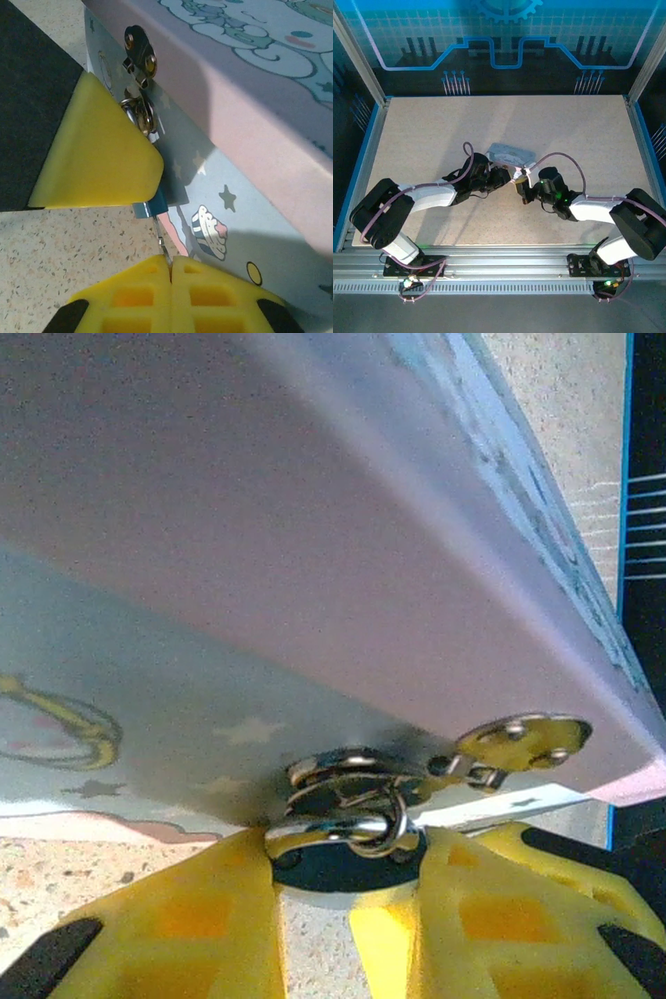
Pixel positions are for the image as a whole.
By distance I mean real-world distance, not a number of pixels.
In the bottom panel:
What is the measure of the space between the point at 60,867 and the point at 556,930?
0.393 feet

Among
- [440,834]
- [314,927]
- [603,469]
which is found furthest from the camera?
[603,469]

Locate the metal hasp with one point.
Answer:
(522, 741)

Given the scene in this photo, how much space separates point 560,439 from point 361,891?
0.418m

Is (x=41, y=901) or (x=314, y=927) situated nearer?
(x=41, y=901)

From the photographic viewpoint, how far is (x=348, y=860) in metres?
0.082

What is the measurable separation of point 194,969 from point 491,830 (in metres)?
0.088

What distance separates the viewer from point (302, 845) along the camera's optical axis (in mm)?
77

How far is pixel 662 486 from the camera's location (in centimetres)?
58.7

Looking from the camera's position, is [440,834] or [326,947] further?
[326,947]

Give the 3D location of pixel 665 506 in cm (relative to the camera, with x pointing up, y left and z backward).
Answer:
(17.7, -36.6, -58.4)

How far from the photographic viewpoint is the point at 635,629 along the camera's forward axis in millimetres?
605

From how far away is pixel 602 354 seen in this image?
1.577 feet

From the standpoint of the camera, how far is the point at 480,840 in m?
0.126

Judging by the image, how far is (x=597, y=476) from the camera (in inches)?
18.97

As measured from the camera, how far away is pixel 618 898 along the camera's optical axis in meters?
0.119

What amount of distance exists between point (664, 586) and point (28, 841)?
25.41 inches

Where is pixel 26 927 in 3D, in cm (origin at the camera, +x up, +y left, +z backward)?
(-6.2, 7.3, -12.8)
